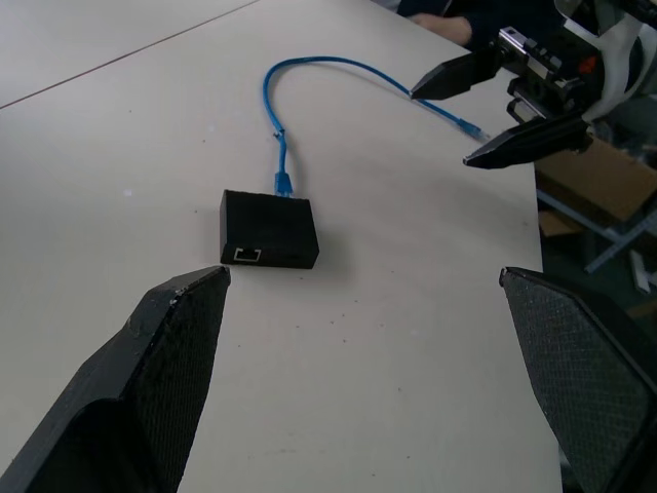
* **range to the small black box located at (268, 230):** 0.237 m
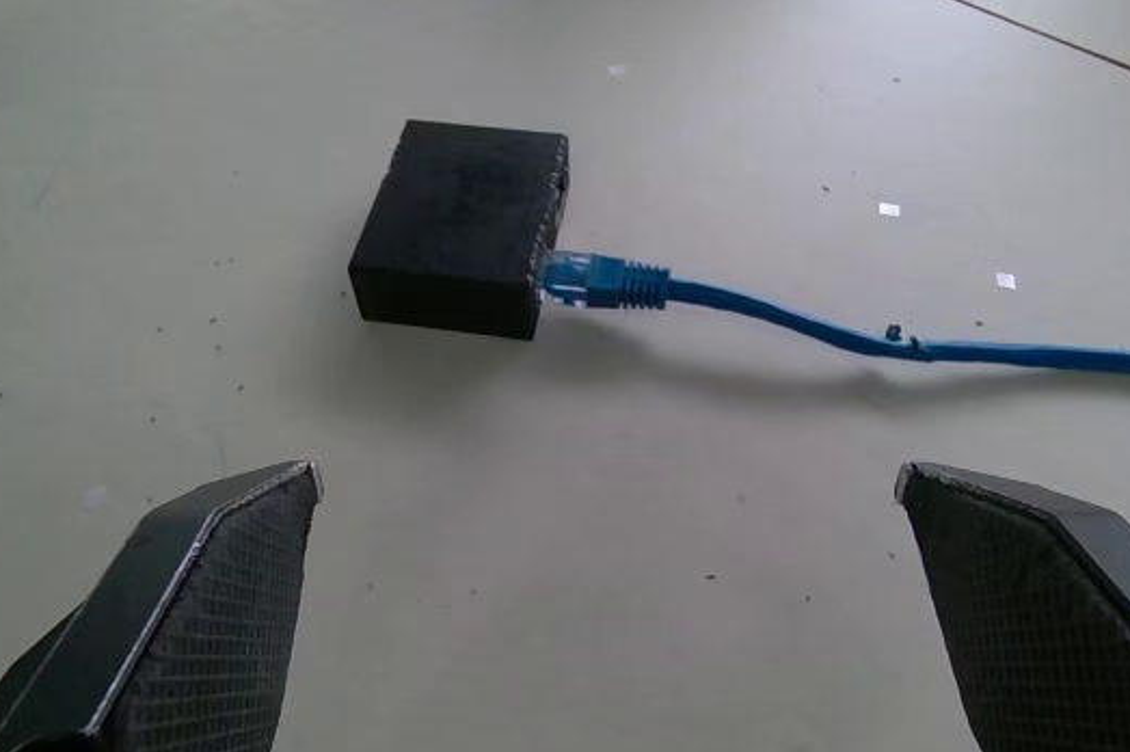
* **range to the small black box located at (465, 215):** 0.209 m
